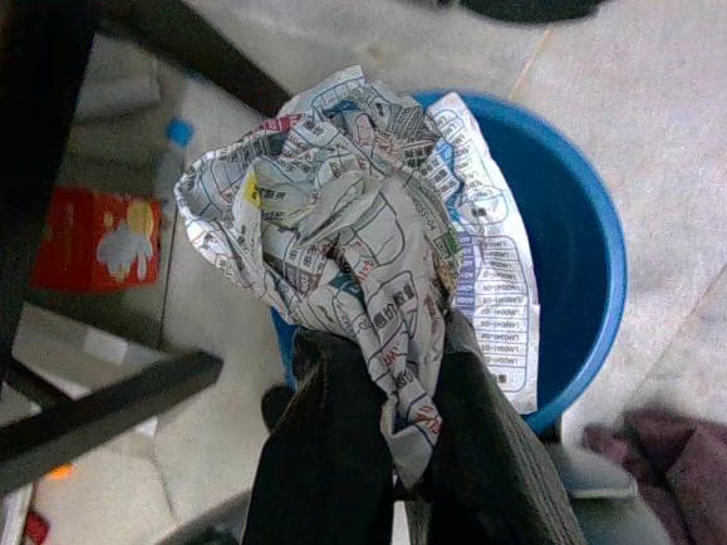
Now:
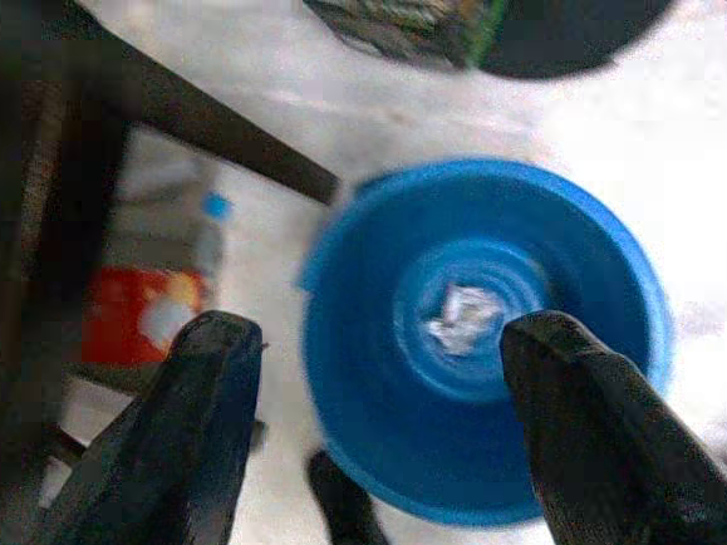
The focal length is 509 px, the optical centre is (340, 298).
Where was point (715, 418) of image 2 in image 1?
[648, 370]
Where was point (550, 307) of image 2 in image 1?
hidden
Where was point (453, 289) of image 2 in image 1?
hidden
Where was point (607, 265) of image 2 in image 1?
[573, 212]
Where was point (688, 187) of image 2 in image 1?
[652, 147]
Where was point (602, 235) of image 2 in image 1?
[572, 181]
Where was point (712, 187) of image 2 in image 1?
[673, 148]
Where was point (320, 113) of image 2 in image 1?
[295, 40]
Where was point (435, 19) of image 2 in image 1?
out of view
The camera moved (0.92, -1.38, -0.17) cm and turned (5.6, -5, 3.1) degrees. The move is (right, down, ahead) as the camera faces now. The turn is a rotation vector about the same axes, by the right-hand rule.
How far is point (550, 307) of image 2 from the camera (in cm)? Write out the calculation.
Same point in image 1: hidden, so can't triangulate
Estimated depth ~ 55.9 cm
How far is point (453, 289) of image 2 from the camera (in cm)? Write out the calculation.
Same point in image 1: hidden, so can't triangulate
Estimated depth ~ 59.1 cm
